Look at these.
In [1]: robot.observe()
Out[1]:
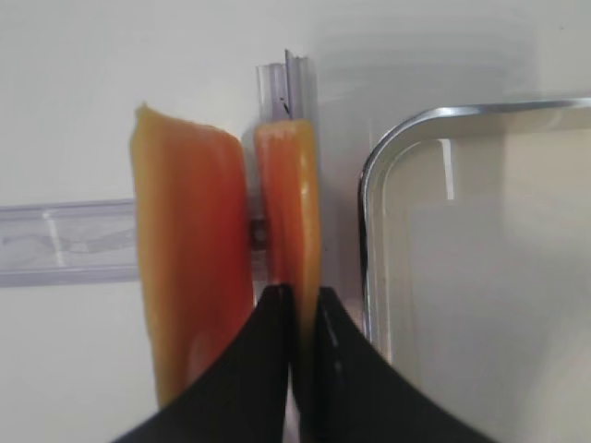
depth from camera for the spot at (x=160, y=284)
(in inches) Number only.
3.6

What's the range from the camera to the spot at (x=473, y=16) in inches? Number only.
6.6

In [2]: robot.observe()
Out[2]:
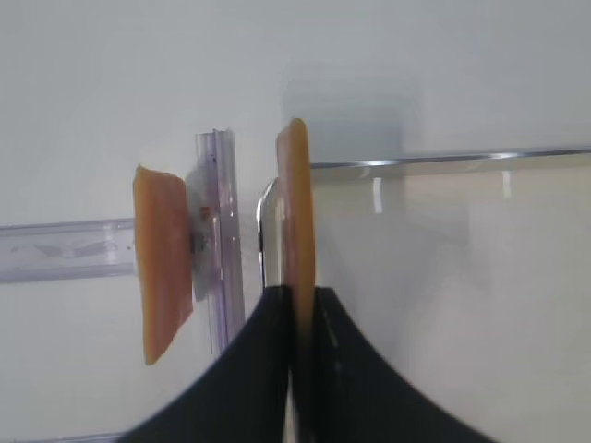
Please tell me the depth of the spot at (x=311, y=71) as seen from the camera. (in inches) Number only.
10.9

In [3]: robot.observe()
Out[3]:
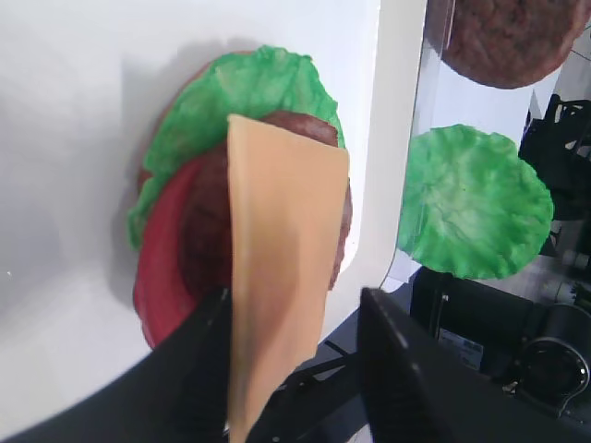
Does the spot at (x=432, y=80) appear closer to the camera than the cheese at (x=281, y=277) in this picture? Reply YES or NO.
NO

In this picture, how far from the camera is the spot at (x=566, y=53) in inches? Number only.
10.2

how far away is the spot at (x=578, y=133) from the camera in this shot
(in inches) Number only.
101.2

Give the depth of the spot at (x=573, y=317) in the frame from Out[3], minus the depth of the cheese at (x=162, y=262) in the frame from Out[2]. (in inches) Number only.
10.4

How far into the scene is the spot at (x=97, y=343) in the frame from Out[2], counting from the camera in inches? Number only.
11.3

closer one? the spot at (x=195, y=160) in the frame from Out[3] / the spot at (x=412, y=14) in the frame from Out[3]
spot at (x=195, y=160) in the frame from Out[3]

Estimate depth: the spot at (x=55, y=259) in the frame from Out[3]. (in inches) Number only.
5.7

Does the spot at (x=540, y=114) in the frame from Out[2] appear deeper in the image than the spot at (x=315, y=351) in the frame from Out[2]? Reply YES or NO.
YES

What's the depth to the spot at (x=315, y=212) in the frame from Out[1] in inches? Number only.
3.8

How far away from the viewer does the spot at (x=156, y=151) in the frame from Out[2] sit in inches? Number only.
10.9

